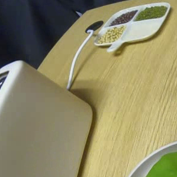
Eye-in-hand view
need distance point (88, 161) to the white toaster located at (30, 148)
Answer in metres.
Looks like 0.111 metres.

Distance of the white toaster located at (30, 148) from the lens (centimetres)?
22.8 centimetres.

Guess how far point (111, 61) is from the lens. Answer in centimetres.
41.1 centimetres from the camera.

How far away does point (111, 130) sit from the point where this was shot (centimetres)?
Roughly 30.0 centimetres.

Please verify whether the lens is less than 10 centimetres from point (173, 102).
No

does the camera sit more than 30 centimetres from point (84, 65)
Yes

